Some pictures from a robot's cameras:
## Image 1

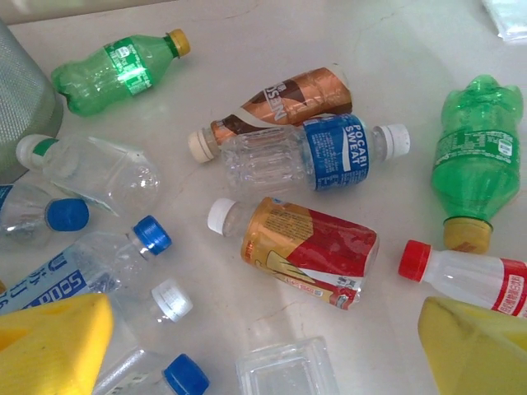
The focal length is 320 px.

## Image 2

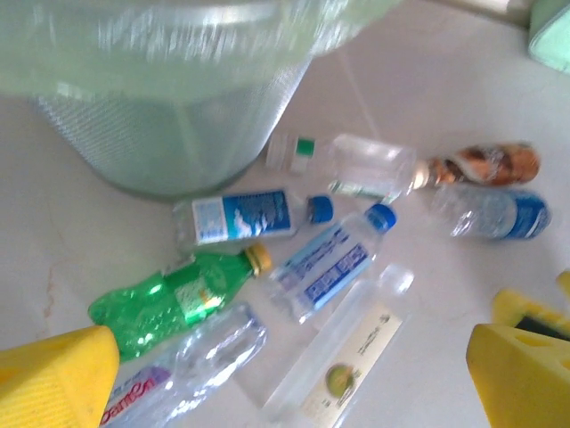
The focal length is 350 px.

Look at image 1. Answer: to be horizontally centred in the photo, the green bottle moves right.
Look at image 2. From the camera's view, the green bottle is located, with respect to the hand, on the left.
